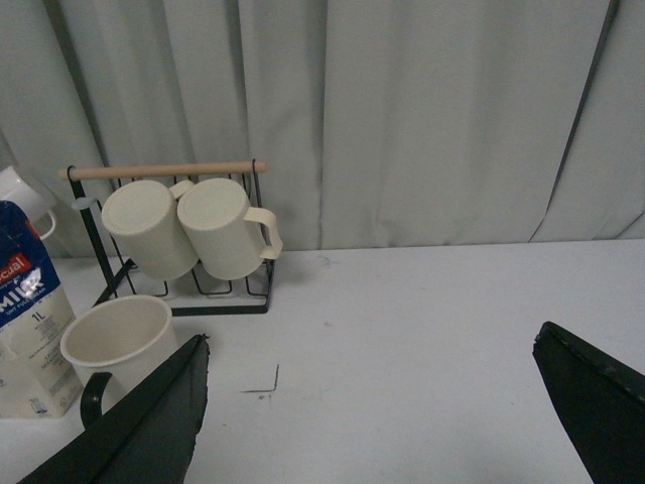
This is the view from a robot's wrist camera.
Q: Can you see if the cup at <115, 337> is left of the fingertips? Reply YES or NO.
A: YES
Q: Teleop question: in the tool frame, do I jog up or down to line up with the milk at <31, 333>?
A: It's down.
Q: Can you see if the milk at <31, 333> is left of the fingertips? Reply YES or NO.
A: YES
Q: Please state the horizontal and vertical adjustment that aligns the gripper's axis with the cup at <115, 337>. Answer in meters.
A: Shift 0.218 m left and 0.210 m down.
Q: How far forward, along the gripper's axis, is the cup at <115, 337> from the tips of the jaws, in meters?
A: 0.225 m from the fingertips.
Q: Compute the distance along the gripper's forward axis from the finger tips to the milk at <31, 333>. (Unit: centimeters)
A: The milk at <31, 333> is 18.3 cm ahead.
